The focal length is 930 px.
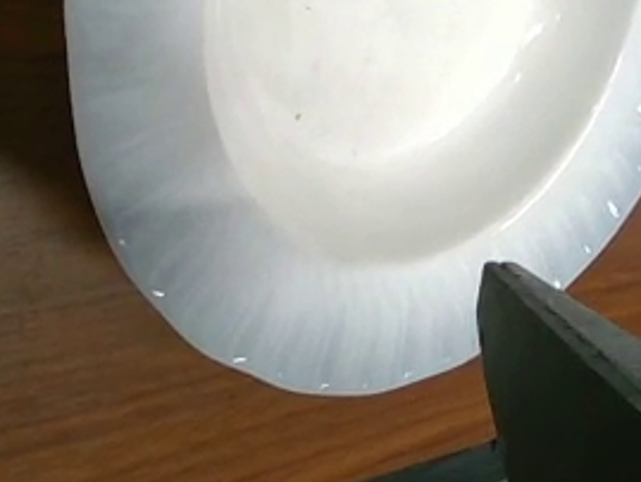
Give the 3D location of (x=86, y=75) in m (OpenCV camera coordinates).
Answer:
(-0.037, -0.026, 0.145)

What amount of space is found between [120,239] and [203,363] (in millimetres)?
81

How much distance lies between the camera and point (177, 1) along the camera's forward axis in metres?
0.153

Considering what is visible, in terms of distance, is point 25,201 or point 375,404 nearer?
point 25,201

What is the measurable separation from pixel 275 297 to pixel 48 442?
0.068 metres

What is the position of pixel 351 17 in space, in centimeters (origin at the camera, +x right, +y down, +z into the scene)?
(0.7, -5.0, 20.7)

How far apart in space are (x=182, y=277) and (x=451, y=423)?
0.164m

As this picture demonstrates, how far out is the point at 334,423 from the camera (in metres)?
0.278

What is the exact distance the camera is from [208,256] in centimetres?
17.8

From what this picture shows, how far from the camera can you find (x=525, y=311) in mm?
126

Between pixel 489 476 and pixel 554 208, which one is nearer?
pixel 554 208

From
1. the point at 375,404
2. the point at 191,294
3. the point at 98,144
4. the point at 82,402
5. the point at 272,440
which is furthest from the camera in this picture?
the point at 375,404

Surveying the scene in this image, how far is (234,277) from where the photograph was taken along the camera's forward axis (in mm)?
184

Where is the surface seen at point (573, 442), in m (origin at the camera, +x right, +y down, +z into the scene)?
(0.028, 0.022, 0.109)

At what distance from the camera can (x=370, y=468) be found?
0.297 metres

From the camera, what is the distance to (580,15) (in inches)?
9.31

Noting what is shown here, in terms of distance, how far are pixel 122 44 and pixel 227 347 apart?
0.067m

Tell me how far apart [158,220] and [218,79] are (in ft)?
0.107

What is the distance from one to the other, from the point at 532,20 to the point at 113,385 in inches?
5.44

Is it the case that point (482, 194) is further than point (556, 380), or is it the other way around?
point (482, 194)

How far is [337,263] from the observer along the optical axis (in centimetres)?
20.6

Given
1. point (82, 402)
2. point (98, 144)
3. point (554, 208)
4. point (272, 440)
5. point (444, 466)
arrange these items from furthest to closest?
point (444, 466), point (272, 440), point (554, 208), point (82, 402), point (98, 144)

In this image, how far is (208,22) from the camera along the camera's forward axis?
17.1cm
